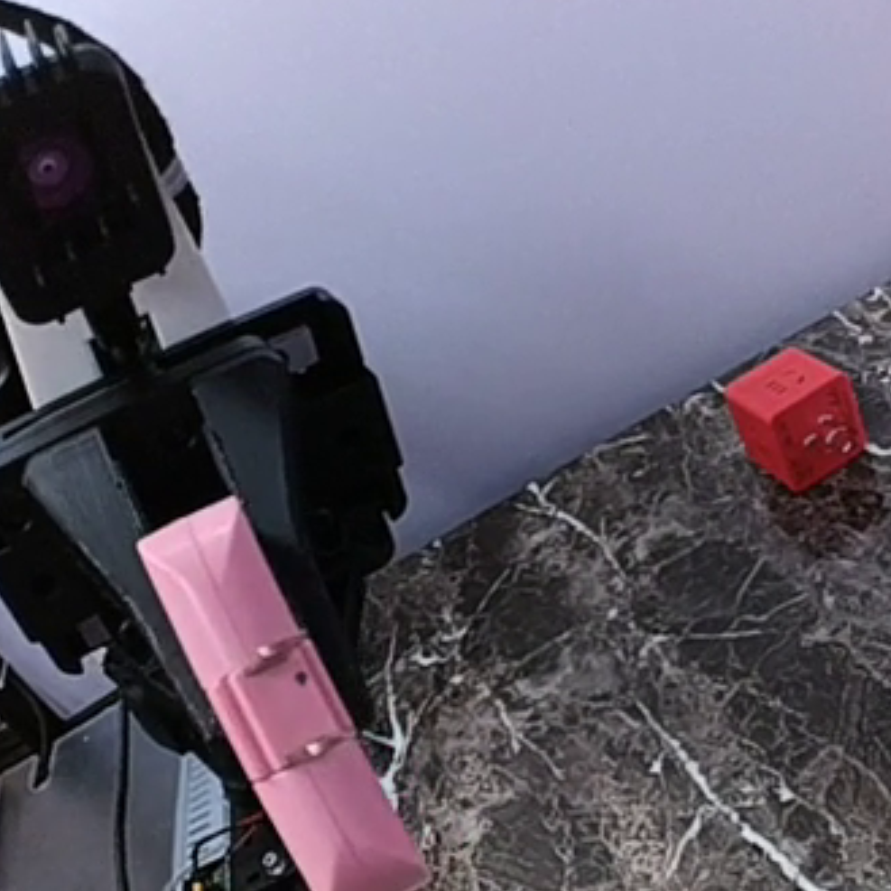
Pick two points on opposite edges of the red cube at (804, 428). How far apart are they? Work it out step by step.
Physical size ≈ 7.9 cm
Endpoints: (766, 364), (831, 473)
Size in pixels = √((831 − 766)² + (473 − 364)²) = 127 px
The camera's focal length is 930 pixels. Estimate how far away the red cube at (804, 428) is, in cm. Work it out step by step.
Depth = focal length × physical size ÷ size in pixels = 930 × 7.9 ÷ 127 = 57.9 cm
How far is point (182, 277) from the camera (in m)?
0.196
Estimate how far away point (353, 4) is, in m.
0.549
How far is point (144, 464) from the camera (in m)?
0.188
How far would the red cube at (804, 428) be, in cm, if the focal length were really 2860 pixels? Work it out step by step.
Depth = focal length × physical size ÷ size in pixels = 2860 × 7.9 ÷ 127 = 177.9 cm
